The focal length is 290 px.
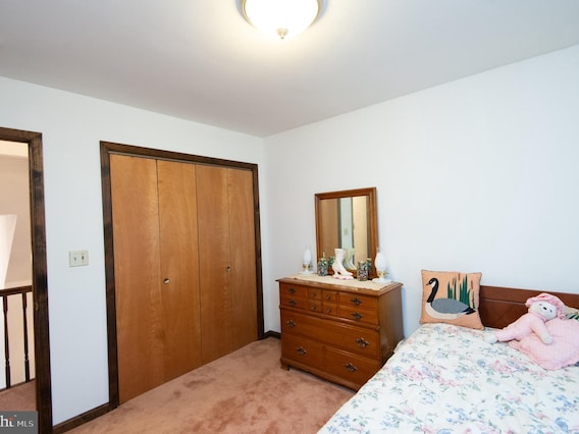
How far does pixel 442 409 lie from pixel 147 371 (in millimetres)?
2310

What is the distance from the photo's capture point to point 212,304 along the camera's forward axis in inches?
117

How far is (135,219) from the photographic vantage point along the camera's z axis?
2.45 meters

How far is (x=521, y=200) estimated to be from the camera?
193 cm

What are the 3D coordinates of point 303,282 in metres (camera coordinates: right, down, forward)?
(0.12, 0.59, 2.58)

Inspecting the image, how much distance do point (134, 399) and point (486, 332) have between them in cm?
267

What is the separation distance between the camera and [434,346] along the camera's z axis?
5.53ft

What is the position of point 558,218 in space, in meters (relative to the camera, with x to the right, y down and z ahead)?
(1.70, 0.01, 1.81)

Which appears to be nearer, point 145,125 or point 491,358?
point 491,358

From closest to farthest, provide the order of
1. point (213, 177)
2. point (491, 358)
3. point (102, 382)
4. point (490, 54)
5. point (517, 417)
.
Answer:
point (517, 417) < point (491, 358) < point (490, 54) < point (102, 382) < point (213, 177)

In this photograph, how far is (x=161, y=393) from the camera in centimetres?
242

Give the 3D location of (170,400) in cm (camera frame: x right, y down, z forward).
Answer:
(-94, 146, 231)

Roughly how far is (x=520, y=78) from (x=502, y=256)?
1207 mm

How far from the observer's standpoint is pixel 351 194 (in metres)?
2.70

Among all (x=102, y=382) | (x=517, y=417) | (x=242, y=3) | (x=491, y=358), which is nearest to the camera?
(x=517, y=417)

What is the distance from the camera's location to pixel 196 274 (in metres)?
2.84

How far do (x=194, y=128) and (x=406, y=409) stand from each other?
278 centimetres

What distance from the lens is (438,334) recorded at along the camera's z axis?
1.85m

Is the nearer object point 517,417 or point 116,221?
point 517,417

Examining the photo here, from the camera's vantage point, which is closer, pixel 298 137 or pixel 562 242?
pixel 562 242

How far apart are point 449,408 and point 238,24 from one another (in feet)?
6.52

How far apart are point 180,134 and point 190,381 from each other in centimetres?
226

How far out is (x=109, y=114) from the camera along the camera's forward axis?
2.34 metres
